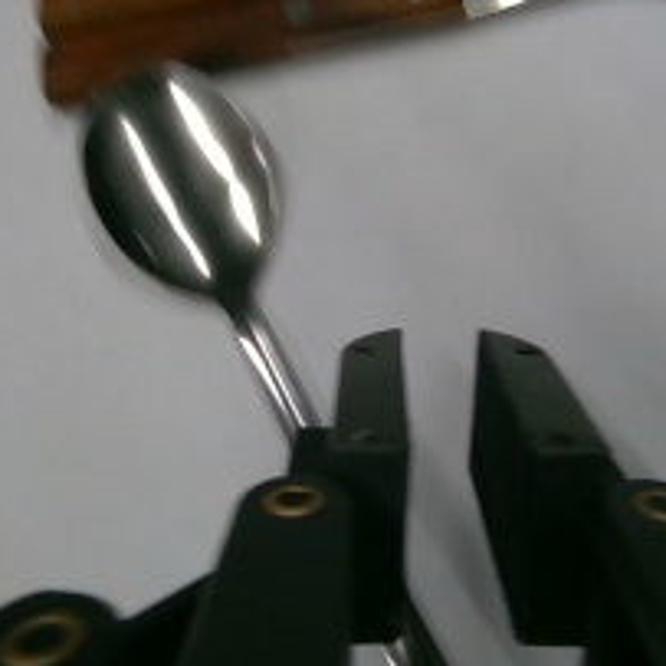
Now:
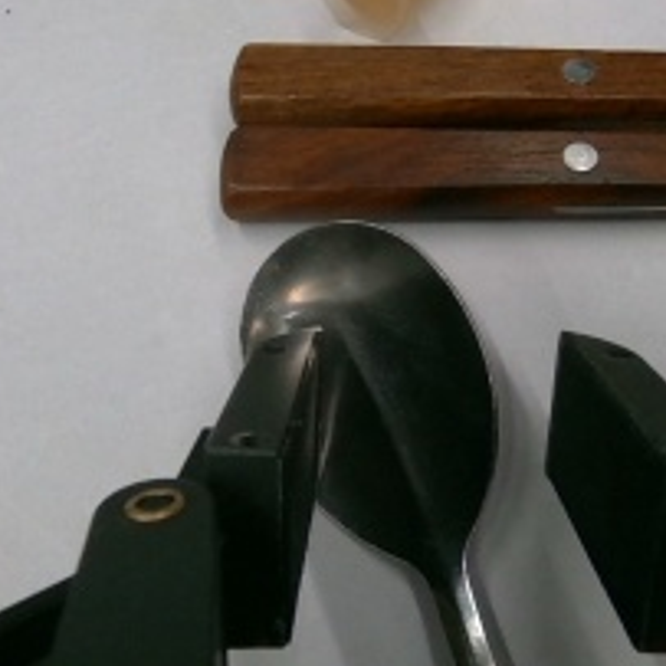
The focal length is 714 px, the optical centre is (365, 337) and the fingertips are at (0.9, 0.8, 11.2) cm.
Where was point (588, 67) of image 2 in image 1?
out of view
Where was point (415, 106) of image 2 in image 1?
[177, 2]
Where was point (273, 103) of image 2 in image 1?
[72, 22]
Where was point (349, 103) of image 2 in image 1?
[128, 10]
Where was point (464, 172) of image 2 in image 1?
[219, 38]
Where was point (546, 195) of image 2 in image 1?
[280, 36]
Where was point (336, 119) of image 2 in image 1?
[121, 23]
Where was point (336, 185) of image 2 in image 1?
[128, 68]
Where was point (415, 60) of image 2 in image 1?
out of view
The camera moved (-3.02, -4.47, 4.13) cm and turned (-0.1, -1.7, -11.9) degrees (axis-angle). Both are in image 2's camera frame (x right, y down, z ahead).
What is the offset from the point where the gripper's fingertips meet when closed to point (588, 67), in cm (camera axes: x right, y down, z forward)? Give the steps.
In image 1: out of view, so can't triangulate
Depth: about 12.5 cm
Right of the camera = (x - centre x) * depth / focal length = (588 - 365) * 12.5 / 714 = 3.9 cm
Down from the camera = (y - centre y) * depth / focal length = (67 - 337) * 12.5 / 714 = -4.7 cm
From the fingertips = (right, down, depth) - fingertips = (3.9, -4.7, 12.5) - (0.9, 0.8, 11.2) = (3.0, -5.5, 1.3) cm
Between the fingers? no
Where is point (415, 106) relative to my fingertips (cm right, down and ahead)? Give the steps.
In image 1: (177, 2)
Lens distortion: small
Without the rotation = (177, 2) rotated by (0.1, 1.7, 11.9) degrees = (272, -27)
Parallax in x = 272 - 415 = -143 px
Pixels from centre = 272 - 365 = -93 px
Depth = (focal length * move right - pixels from centre * move ahead) / parallax = (714 * (-3.02) - (-93) * 4.13) / (-143) = (-2156.28 - (-384.09)) / (-143) = -1772.19 / (-143) = 12.4 cm
Right of the camera = (x - centre x) * depth / focal length = (415 - 365) * 12.4 / 714 = 0.9 cm
Down from the camera = (y - centre y) * depth / focal length = (106 - 337) * 12.4 / 714 = -4.0 cm
From the fingertips = (right, down, depth) - fingertips = (0.9, -4.0, 12.4) - (0.9, 0.8, 11.2) = (0.0, -4.8, 1.2) cm
Between the fingers? no
